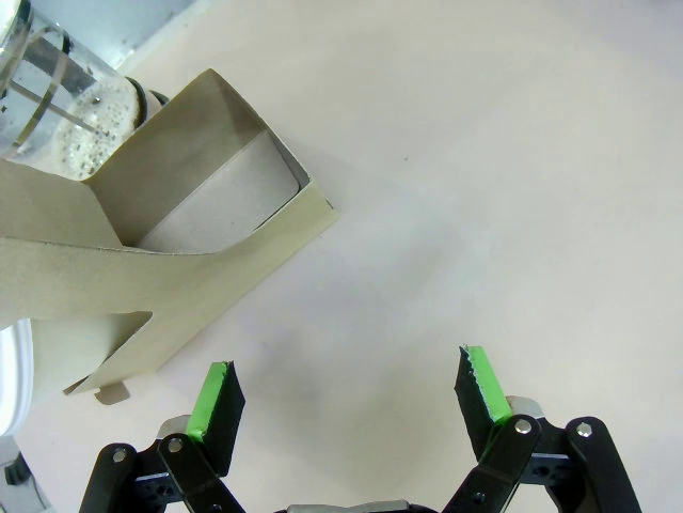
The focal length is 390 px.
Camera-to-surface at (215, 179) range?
25.8 centimetres.
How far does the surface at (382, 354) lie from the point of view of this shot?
23.3 centimetres.
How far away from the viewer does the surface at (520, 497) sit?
21.1 centimetres.
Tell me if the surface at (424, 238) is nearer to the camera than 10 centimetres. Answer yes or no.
No.
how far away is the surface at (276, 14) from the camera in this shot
26.3 centimetres.
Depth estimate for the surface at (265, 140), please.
25.4 centimetres.
